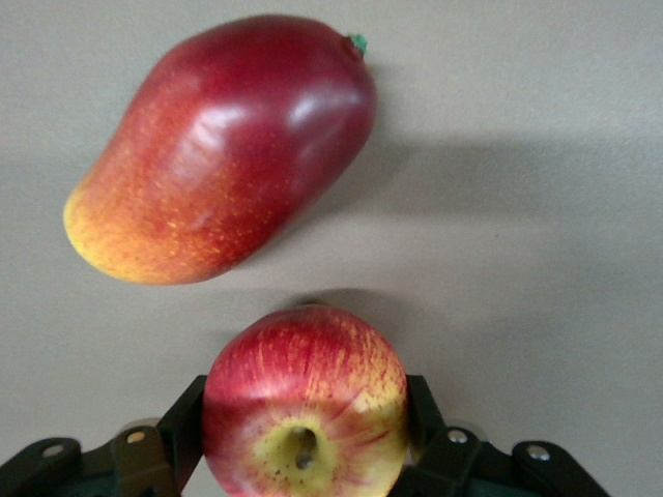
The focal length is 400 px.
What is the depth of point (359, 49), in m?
0.122
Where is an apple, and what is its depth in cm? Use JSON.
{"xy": [305, 398], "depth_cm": 12.0}
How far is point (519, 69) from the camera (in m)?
0.153
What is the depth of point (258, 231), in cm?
13.3
